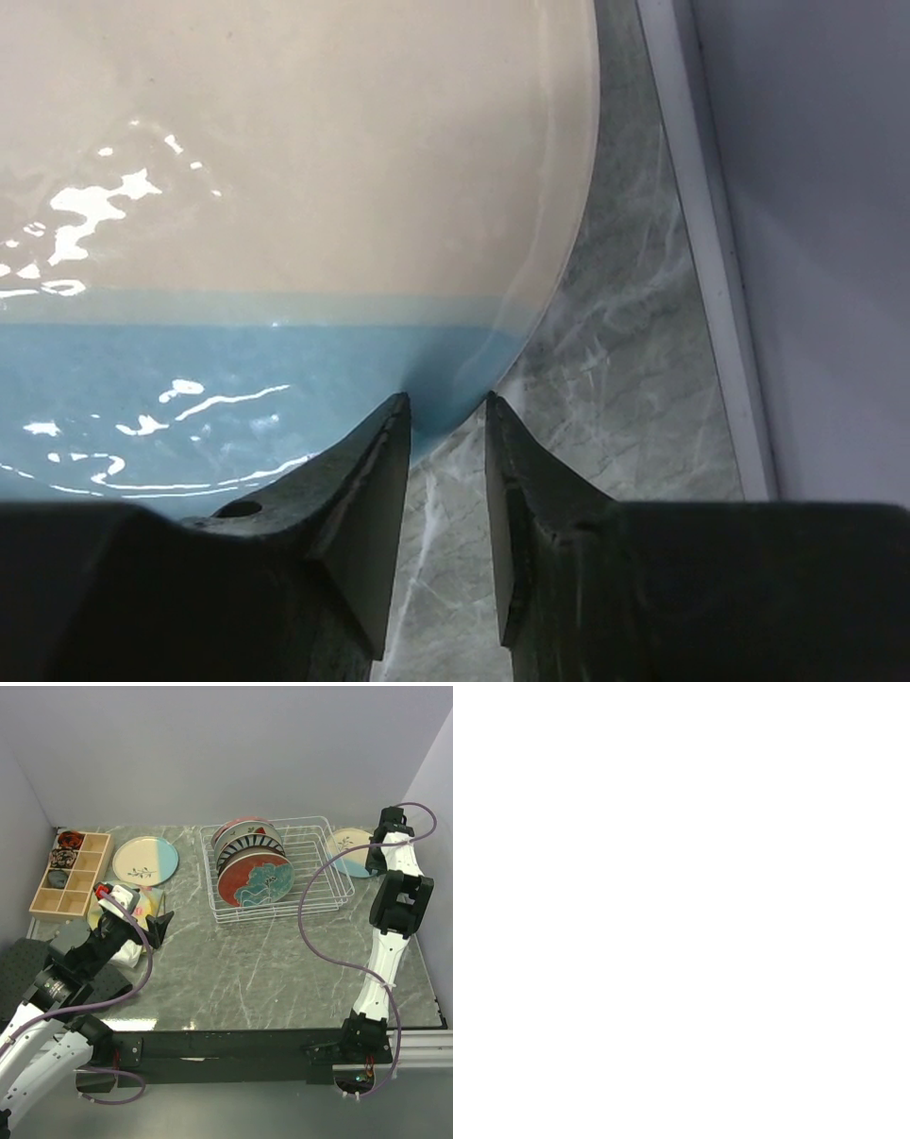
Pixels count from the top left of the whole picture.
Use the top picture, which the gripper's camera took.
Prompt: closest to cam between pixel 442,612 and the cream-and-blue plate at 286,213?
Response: cream-and-blue plate at 286,213

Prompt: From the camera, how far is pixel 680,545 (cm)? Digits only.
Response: 3.2

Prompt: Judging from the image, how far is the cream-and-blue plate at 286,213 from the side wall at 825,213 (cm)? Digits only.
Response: 13.1

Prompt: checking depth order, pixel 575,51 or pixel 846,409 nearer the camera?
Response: pixel 575,51

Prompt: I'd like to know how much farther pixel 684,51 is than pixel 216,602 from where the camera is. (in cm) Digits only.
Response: 9.0

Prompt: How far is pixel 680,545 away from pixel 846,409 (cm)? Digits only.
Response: 16.0

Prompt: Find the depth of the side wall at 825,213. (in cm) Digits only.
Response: 13.7

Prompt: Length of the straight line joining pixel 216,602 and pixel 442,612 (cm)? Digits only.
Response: 16.5

